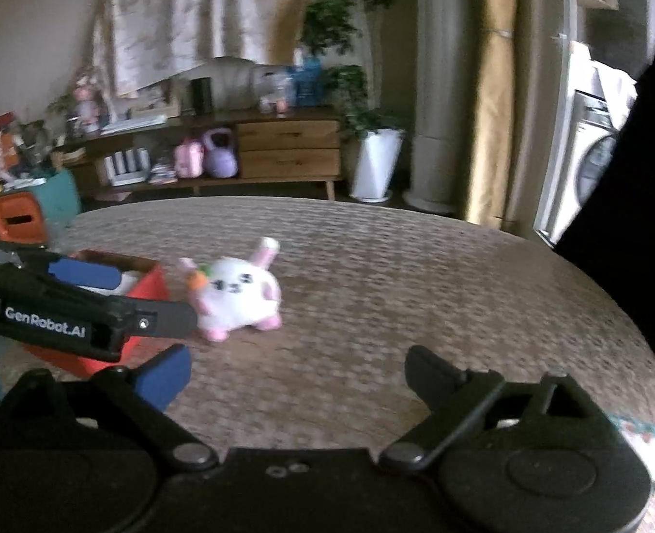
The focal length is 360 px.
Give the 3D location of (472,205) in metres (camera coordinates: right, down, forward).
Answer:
(0.693, -0.289, 1.609)

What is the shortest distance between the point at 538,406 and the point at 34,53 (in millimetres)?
2825

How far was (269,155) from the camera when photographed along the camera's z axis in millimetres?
1732

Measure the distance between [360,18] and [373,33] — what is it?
0.105 m

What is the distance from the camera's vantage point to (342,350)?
1.386 feet

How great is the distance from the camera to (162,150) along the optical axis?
73.30 inches

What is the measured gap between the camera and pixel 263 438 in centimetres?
31.8

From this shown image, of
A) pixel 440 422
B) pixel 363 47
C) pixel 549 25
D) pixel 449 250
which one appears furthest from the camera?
pixel 363 47

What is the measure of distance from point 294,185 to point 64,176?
1.386 m

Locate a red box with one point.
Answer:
(148,291)

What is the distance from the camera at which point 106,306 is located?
0.391ft

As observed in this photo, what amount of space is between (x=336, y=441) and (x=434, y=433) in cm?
28.8

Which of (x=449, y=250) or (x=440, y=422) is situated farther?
(x=449, y=250)

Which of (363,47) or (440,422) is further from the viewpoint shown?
(363,47)

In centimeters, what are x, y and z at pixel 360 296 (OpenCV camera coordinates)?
(4.7, 4.2, 50.9)

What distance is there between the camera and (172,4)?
1.413 metres

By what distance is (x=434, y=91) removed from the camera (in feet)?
5.048

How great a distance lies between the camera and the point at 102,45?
4.879 ft
